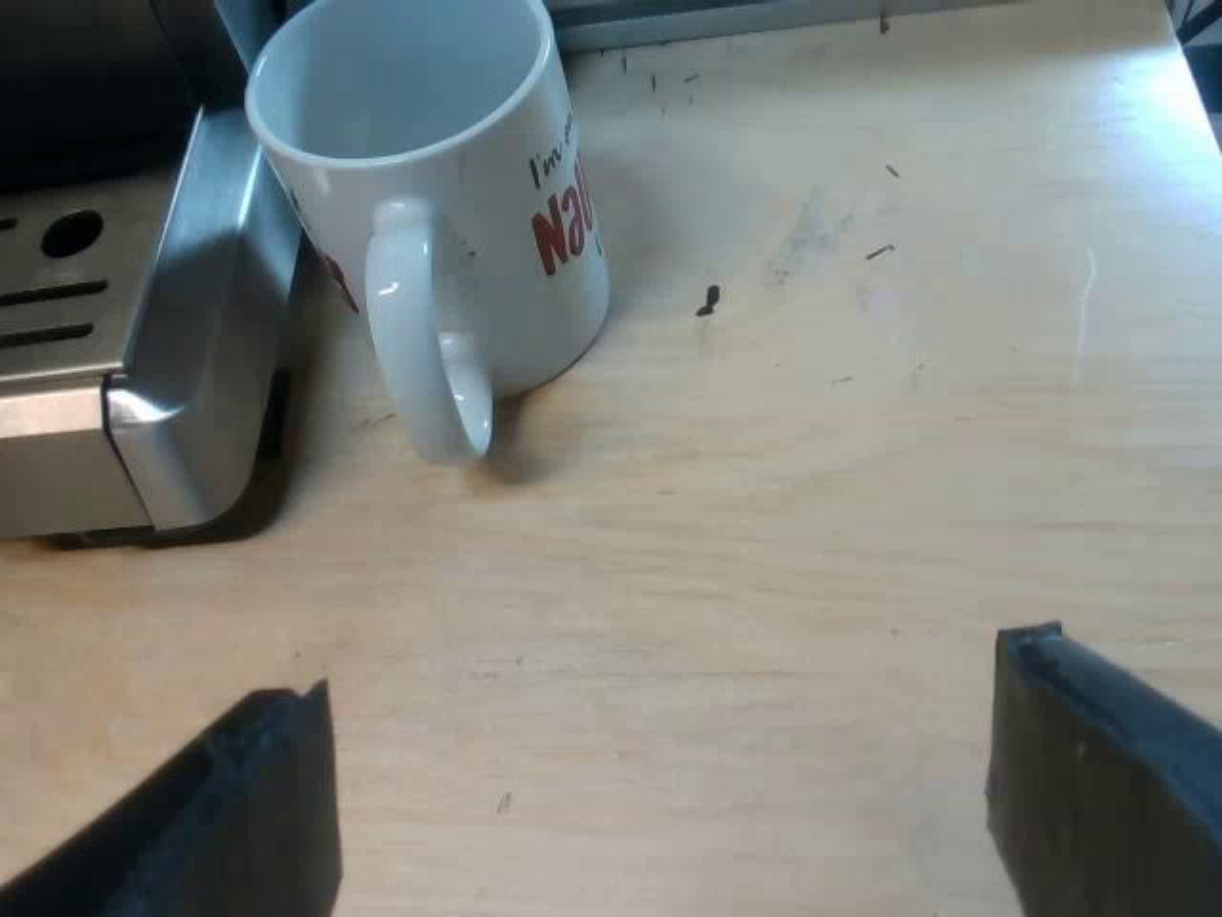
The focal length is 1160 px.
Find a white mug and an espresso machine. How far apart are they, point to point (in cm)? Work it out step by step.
White mug: at (413, 125), depth: about 35.4 cm
Espresso machine: at (149, 234), depth: about 33.3 cm
Offset across the image: about 8.0 cm
Depth offset = 35.4 - 33.3 = 2.1 cm
Distance = sqrt(offset across the image^2 + depth offset^2) = sqrt(8.0^2 + 2.1^2) = 8.3 cm
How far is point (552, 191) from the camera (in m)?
0.31
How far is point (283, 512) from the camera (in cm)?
34.5
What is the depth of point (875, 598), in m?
0.30
